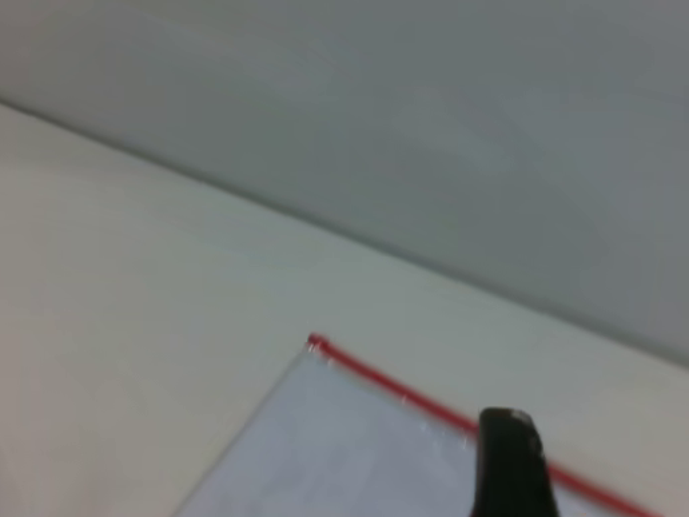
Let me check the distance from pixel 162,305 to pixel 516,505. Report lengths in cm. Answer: 69.8 centimetres
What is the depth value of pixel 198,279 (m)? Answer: 0.784 metres
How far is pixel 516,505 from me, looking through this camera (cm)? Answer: 9.6 centimetres
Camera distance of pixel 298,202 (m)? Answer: 0.843 metres
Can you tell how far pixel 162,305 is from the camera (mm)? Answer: 767 millimetres
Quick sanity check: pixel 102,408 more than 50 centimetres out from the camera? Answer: yes
